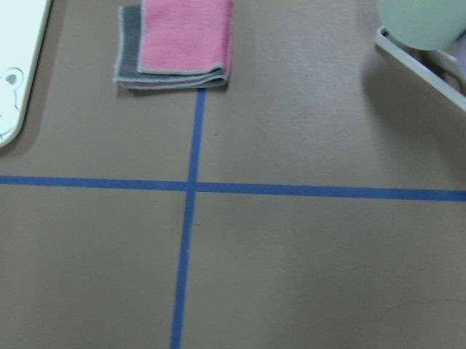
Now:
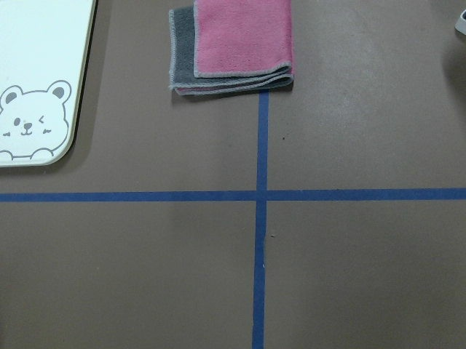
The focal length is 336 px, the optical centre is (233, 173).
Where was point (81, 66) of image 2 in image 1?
[34, 55]
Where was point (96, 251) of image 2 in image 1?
[37, 232]
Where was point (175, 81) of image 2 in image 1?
[119, 75]
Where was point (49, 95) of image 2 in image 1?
[3, 81]
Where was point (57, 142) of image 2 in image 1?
[7, 127]
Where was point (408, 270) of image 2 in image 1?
[312, 258]
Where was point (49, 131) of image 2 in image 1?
[1, 116]
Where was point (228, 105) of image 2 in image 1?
[169, 100]
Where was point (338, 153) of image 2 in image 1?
[262, 151]
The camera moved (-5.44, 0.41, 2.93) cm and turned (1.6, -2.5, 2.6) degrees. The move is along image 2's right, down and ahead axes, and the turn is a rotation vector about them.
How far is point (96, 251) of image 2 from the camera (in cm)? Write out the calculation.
In image 1: (37, 232)
Lens distortion: small
Corrected for the turn = (37, 232) rotated by (-1.6, 2.5, -2.6) degrees = (58, 249)
Disparity in x = 58 - 96 = -38 px
Pixels from centre = 58 - 233 = -175 px
Depth = (focal length * move right - pixels from centre * move ahead) / disparity = (336 * (-5.44) - (-175) * 2.93) / (-38) = (-1827.84 - (-512.75)) / (-38) = -1315.09 / (-38) = 34.6 cm
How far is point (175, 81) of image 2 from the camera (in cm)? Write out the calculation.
In image 1: (119, 75)
Lens distortion: small
Corrected for the turn = (119, 75) rotated by (-1.6, 2.5, -2.6) degrees = (132, 91)
Disparity in x = 132 - 175 = -43 px
Pixels from centre = 132 - 233 = -101 px
Depth = (focal length * move right - pixels from centre * move ahead) / disparity = (336 * (-5.44) - (-101) * 2.93) / (-43) = (-1827.84 - (-295.93)) / (-43) = -1531.91 / (-43) = 35.6 cm
